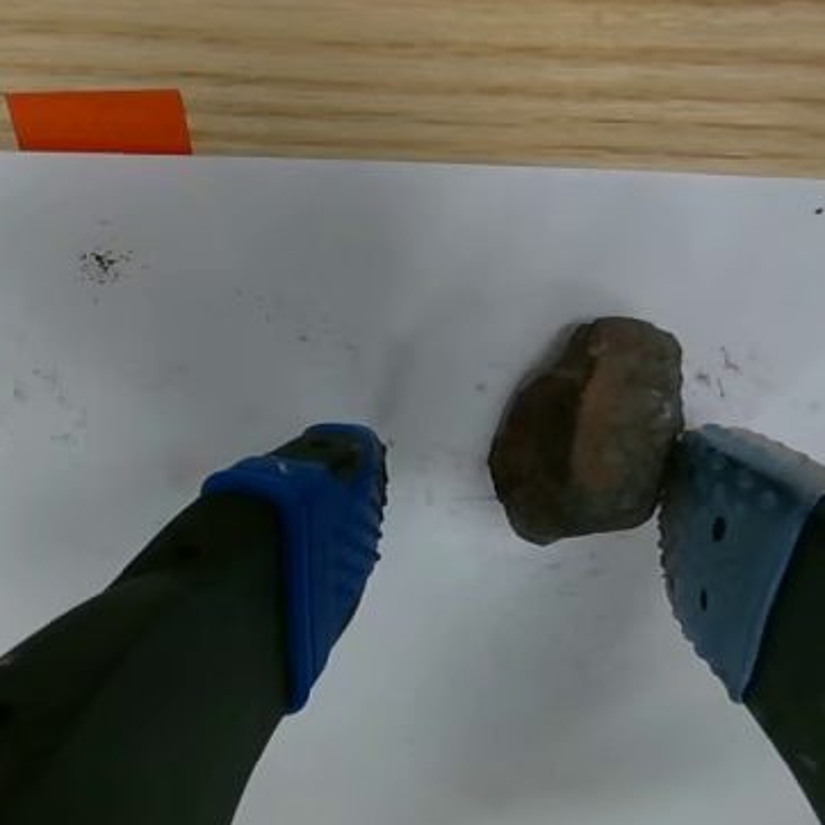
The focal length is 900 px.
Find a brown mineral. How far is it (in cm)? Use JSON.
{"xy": [591, 431], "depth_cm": 11.0}
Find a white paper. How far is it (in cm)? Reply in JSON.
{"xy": [258, 274], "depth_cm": 10.9}
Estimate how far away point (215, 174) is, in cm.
10.3
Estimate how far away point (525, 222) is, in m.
0.105
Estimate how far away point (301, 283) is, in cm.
11.0
